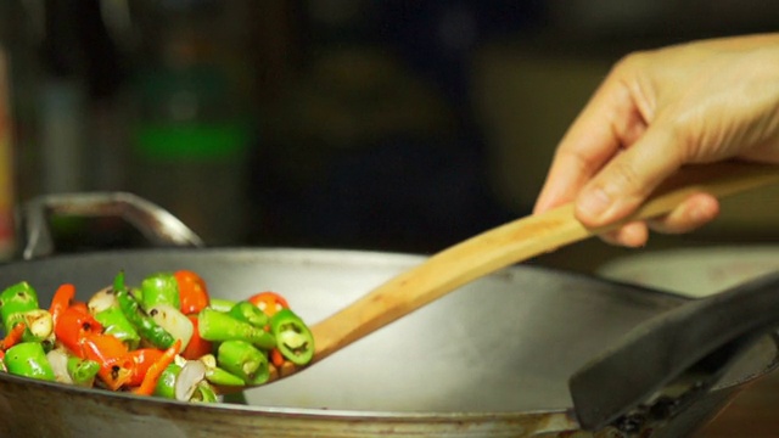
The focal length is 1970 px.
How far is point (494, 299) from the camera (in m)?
0.980
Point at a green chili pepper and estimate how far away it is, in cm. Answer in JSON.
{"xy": [231, 330], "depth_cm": 83.2}
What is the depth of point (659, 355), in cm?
70.0
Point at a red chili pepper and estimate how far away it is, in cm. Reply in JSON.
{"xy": [157, 370], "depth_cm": 78.9}
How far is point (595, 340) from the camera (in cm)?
95.0
